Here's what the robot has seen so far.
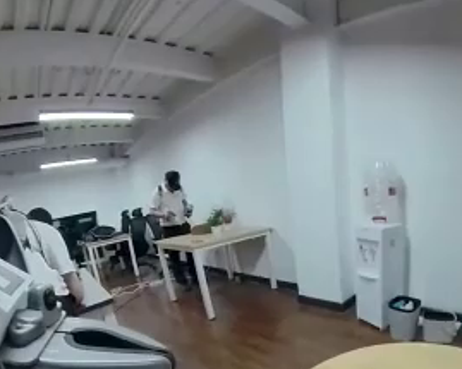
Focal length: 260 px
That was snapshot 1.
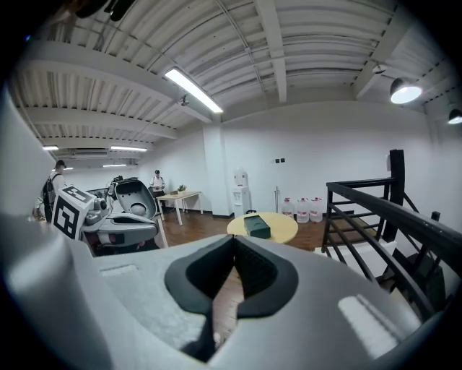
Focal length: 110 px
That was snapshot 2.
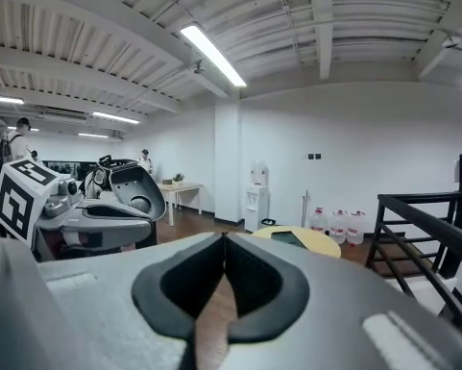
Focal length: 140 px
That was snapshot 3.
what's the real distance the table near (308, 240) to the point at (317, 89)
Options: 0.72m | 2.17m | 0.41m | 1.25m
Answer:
2.17m
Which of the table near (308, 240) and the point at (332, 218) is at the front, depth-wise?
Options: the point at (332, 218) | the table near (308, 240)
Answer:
the table near (308, 240)
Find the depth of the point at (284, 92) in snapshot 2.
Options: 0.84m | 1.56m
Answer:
1.56m
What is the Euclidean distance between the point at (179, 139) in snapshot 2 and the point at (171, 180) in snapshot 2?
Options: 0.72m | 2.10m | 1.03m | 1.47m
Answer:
1.47m
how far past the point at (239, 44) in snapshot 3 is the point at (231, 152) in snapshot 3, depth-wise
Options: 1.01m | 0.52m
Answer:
1.01m
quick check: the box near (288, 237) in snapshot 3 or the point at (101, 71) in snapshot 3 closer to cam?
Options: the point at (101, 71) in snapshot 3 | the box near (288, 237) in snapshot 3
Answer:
the box near (288, 237) in snapshot 3
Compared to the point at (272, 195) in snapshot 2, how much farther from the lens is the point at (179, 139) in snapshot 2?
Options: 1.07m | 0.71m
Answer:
1.07m
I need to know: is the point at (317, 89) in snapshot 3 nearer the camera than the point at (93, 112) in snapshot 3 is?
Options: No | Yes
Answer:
Yes
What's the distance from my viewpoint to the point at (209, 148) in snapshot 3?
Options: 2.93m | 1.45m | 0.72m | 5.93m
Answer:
2.93m
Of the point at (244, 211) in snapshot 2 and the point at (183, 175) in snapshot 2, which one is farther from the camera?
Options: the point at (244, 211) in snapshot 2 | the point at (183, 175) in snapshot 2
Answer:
the point at (183, 175) in snapshot 2
